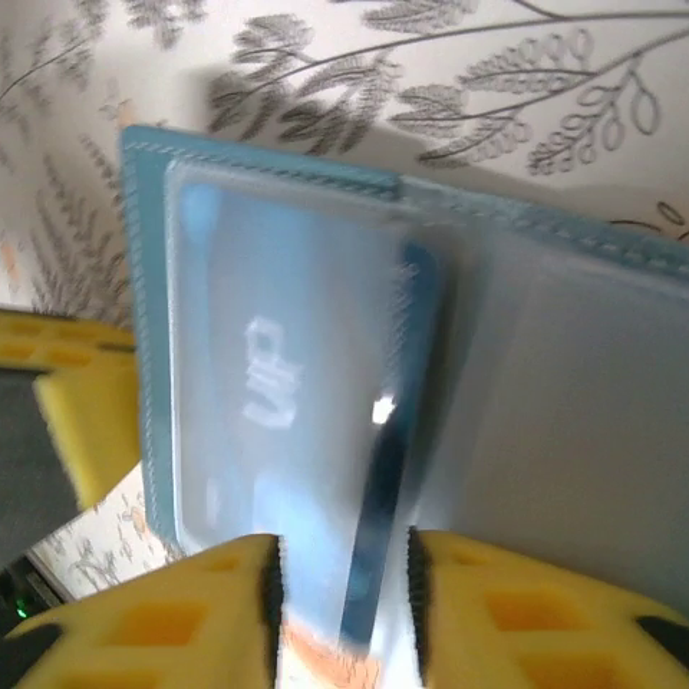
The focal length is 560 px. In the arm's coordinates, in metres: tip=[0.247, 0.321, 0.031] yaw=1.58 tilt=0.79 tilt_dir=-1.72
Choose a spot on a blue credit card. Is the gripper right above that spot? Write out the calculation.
Blue credit card: pixel (277, 416)
Going straight down, the gripper lands at: (366, 542)
Error right in the image ≈ -0.020 m
Error up in the image ≈ 0.018 m
Image right, in the arm's axes = (cos(yaw), sin(yaw)) = (cos(1.58), sin(1.58)) = (-0.009, 1.000)
Image up, in the arm's axes = (-sin(yaw), cos(yaw)) = (-1.000, -0.009)
Move = error right * image right + error up * image up = -0.020 * (-0.009, 1.000) + 0.018 * (-1.000, -0.009) = (-0.018, -0.020) m
New position = tip + move = (0.247, 0.321) + (-0.018, -0.020) = (0.229, 0.301) m
Length of the move = sqrt((-0.018)^2 + (-0.020)^2) = 0.027 m
Lined up (within 0.02 m)? 0.027 >= 0.02, so no
